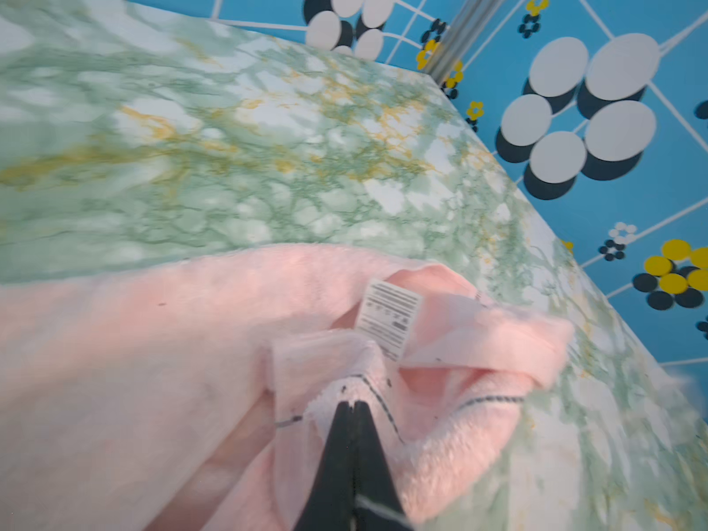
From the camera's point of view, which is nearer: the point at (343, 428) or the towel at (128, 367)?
The point at (343, 428).
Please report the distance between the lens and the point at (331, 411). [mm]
106 mm.
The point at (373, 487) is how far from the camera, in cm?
6.5 cm.
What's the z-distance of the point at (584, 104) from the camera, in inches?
17.5 in.
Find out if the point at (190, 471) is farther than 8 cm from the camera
Yep.
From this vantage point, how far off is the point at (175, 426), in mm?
124 mm.
